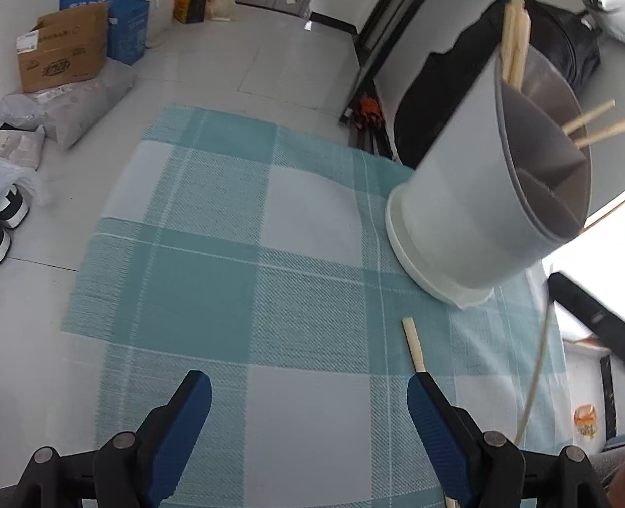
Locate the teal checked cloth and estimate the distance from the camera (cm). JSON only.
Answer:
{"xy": [228, 277], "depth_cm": 16.5}

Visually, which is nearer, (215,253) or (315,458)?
(315,458)

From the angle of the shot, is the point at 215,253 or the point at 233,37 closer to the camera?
the point at 215,253

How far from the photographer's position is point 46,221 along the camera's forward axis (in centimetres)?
51.0

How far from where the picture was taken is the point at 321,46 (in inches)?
58.18

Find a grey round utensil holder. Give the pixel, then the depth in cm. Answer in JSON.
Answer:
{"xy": [464, 207], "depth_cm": 15.8}

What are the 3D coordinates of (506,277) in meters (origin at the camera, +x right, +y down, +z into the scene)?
(0.129, 0.011, 0.177)

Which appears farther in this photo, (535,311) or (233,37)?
(233,37)

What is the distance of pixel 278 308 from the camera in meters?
0.167

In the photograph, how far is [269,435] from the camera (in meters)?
0.129

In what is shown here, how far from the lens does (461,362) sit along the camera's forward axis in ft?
0.633

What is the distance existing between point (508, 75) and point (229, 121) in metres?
0.207

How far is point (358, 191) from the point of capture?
0.793ft

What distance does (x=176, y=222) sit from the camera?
0.170 m

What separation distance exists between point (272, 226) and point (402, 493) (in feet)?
0.593

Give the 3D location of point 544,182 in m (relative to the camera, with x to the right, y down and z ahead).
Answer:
(0.167, -0.059, 0.175)

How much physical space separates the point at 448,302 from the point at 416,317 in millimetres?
37

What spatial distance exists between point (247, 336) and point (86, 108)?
868 millimetres

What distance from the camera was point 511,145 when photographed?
0.528 ft
